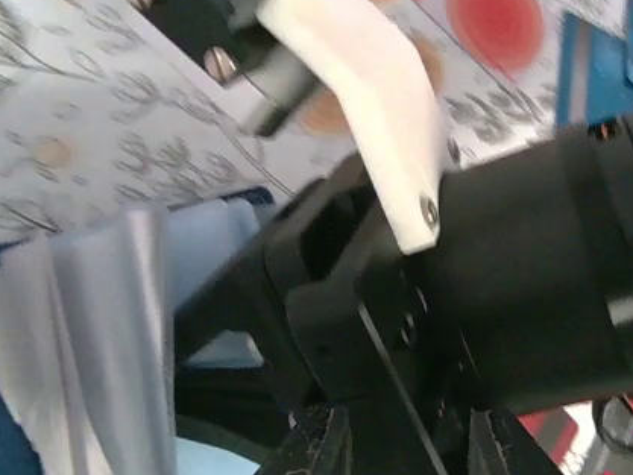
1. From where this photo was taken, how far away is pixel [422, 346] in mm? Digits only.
119
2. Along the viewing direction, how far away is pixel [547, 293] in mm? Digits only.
115
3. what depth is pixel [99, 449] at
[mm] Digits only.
179
